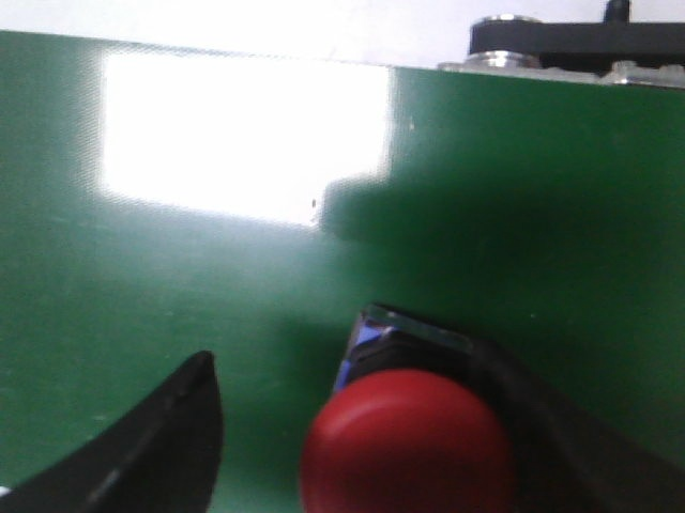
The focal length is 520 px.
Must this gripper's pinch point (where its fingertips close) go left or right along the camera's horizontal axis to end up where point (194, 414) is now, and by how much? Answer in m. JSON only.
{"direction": "left", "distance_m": 0.028}

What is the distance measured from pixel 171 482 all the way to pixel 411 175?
10.9 centimetres

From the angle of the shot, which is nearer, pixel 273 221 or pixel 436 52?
pixel 273 221

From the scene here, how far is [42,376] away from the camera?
177 mm

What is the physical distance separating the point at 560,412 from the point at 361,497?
0.126ft

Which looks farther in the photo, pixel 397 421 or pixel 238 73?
pixel 238 73

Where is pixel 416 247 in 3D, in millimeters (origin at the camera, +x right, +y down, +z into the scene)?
(22, 1, 164)

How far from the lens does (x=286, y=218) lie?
0.167 m

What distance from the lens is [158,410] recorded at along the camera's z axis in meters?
0.087

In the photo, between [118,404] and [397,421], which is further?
[118,404]

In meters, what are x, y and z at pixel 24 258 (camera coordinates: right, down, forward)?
(-0.107, 0.004, 0.175)

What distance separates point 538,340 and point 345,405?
8.6 cm

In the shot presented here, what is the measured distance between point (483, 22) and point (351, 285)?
4.13 inches

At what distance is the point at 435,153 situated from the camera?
0.531 feet

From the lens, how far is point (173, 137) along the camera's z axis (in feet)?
0.554

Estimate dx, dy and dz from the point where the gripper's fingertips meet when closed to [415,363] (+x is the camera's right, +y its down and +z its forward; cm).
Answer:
(1.5, -0.5, 0.2)

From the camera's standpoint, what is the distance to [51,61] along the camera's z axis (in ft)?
0.563

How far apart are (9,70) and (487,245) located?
0.541 ft

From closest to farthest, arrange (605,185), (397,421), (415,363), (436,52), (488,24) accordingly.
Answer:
(397,421) → (415,363) → (605,185) → (488,24) → (436,52)

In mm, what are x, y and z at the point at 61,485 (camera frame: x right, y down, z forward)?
(-36, 31, 68)

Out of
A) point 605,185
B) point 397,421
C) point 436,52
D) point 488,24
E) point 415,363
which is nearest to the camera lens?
point 397,421

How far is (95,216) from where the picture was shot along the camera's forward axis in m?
0.172

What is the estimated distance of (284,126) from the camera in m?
0.166

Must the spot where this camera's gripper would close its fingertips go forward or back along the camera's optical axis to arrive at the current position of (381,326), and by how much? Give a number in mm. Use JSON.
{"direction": "forward", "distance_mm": 33}

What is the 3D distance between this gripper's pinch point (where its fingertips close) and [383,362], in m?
0.010

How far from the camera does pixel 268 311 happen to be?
0.553 feet

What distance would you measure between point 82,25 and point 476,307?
0.722ft
